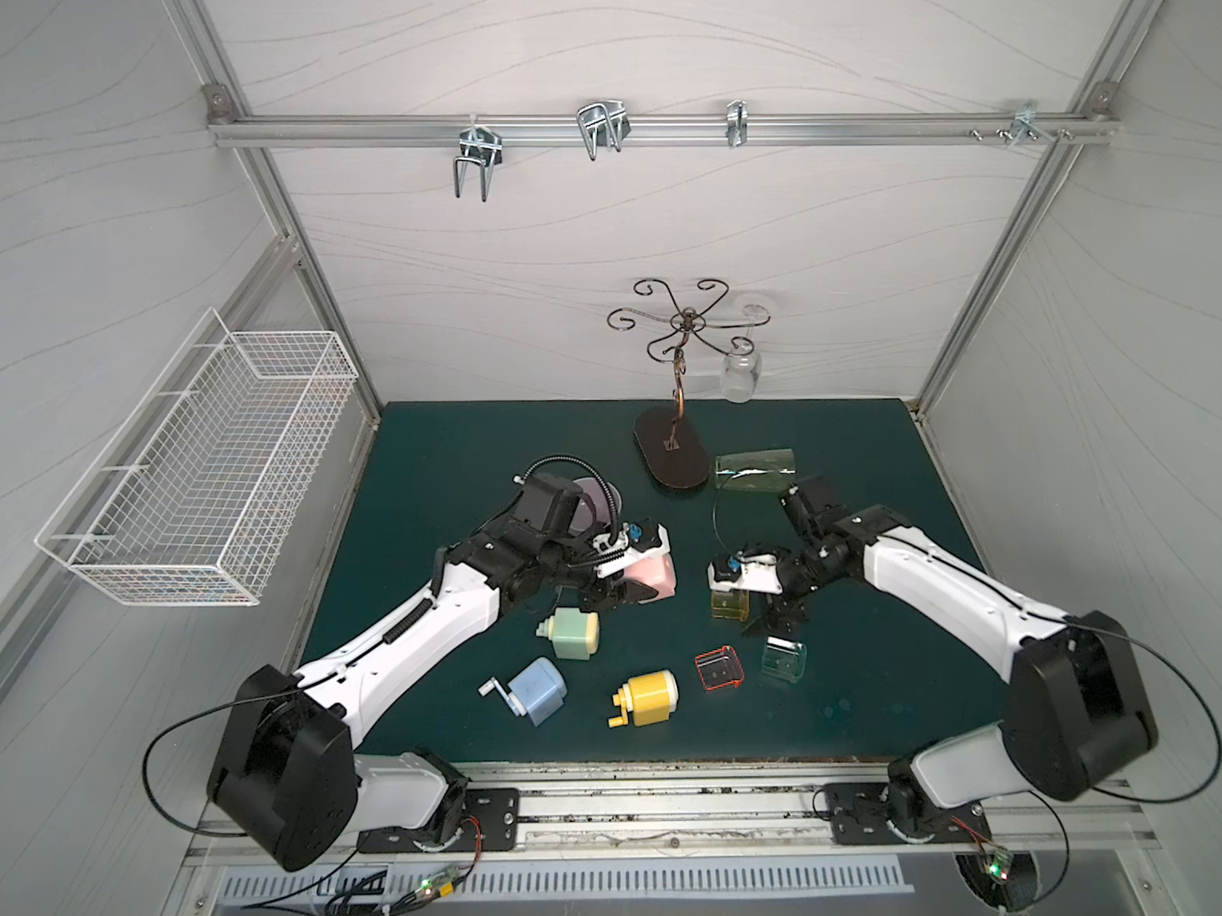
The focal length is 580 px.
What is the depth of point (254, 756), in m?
0.422
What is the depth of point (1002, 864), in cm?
73.0
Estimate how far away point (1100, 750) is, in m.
0.440
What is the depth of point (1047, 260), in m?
0.930
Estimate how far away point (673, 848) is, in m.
0.734
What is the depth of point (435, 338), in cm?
111.6
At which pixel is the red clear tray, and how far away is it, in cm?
(720, 668), 87.9 cm
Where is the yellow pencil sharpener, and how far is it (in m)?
(645, 698), 0.774 m
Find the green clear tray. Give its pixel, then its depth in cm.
(781, 656), 91.7 cm
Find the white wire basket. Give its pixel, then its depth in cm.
(202, 490), 69.9 cm
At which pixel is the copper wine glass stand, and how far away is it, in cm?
(671, 441), 114.2 cm
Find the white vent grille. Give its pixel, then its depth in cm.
(497, 882), 71.2 cm
